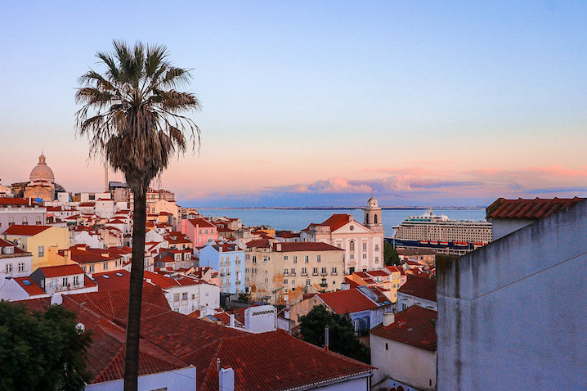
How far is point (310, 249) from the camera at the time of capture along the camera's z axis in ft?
260

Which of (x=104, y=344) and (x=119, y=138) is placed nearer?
(x=119, y=138)

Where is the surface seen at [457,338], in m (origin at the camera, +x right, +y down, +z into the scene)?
(2.28, 1.99, 6.71)

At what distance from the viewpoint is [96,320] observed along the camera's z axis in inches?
697

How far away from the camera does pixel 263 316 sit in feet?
81.8

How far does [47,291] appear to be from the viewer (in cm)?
3553

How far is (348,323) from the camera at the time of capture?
110ft

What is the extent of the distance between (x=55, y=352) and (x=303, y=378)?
26.5ft

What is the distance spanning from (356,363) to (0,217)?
60.3m

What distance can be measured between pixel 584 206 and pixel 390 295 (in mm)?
60302

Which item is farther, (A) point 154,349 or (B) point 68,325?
(A) point 154,349

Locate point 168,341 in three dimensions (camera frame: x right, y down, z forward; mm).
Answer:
(-4936, 5773, 18819)

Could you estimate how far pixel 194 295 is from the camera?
158 feet

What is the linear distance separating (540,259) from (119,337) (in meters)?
13.5

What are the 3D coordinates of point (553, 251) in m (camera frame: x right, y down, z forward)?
(3.20, 0.69, 5.92)

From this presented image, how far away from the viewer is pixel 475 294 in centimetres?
651

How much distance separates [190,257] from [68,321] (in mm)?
58383

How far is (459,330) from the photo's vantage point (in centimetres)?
669

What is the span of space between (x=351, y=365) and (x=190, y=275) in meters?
41.0

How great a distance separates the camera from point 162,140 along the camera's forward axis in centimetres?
1141

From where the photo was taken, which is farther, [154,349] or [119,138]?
[154,349]

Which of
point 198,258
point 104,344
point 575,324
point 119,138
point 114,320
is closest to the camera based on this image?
point 575,324

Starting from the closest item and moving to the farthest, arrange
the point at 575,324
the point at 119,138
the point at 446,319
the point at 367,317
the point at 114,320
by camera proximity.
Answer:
the point at 575,324 → the point at 446,319 → the point at 119,138 → the point at 114,320 → the point at 367,317
